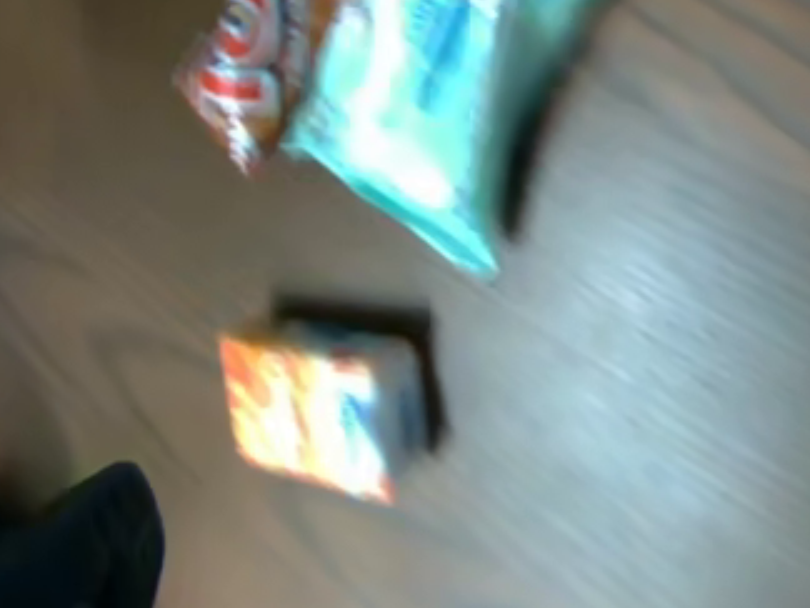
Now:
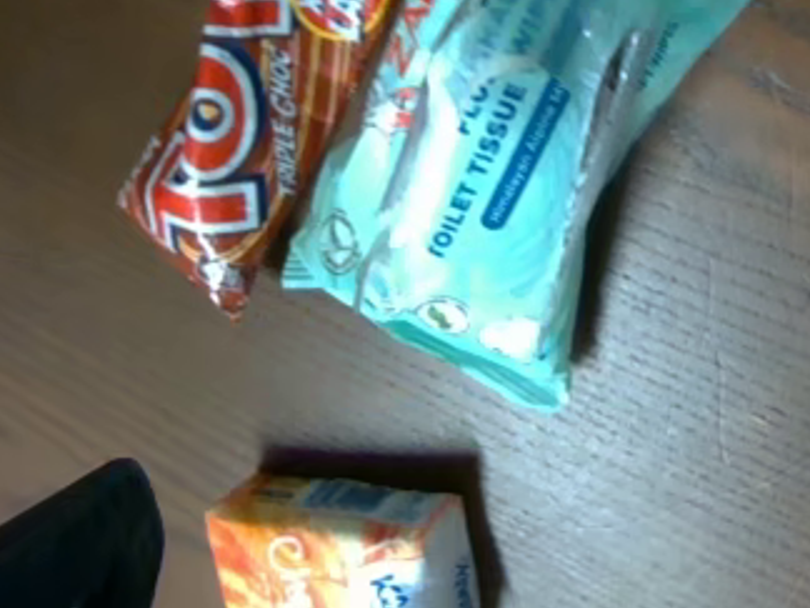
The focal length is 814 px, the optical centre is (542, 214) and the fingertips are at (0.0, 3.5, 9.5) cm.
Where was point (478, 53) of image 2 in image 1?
out of view
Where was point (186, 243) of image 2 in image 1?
[216, 113]
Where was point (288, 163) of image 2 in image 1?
[296, 59]
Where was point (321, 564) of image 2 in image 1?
[297, 376]
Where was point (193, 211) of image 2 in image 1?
[222, 87]
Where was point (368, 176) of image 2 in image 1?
[340, 66]
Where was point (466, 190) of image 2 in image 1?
[405, 80]
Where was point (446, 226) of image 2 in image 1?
[391, 107]
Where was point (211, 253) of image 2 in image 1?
[236, 123]
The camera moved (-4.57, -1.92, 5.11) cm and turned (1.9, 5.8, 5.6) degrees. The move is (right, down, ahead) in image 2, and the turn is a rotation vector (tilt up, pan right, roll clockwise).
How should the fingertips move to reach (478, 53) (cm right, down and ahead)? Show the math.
Same point in image 1: out of view, so can't triangulate
Estimated depth ≈ 14.3 cm
Right of the camera = (x - centre x) * depth / focal length = (478 - 542) * 14.3 / 814 = -1.1 cm
Down from the camera = (y - centre y) * depth / focal length = (53 - 214) * 14.3 / 814 = -2.8 cm
Offset = (right, down, depth) - fingertips = (-1.1, -2.8, 14.3) - (0.0, 3.5, 9.5) = (-1.1, -6.3, 4.8) cm
Between the fingers? no
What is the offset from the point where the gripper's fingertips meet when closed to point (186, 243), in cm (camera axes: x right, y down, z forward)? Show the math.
Same point in image 1: (216, 113)
Lens distortion: small
Corrected for the turn = (216, 113) rotated by (-1.9, -5.8, -5.6) degrees = (110, 174)
Disparity in x = 110 - 186 = -76 px
Pixels from centre = 110 - 542 = -432 px
Depth = (focal length * move right - pixels from centre * move ahead) / disparity = (814 * (-4.57) - (-432) * 5.11) / (-76) = (-3719.98 - (-2207.52)) / (-76) = -1512.46 / (-76) = 19.9 cm
Right of the camera = (x - centre x) * depth / focal length = (186 - 542) * 19.9 / 814 = -8.7 cm
Down from the camera = (y - centre y) * depth / focal length = (243 - 214) * 19.9 / 814 = 0.7 cm
Offset = (right, down, depth) - fingertips = (-8.7, 0.7, 19.9) - (0.0, 3.5, 9.5) = (-8.7, -2.8, 10.4) cm
Between the fingers? no
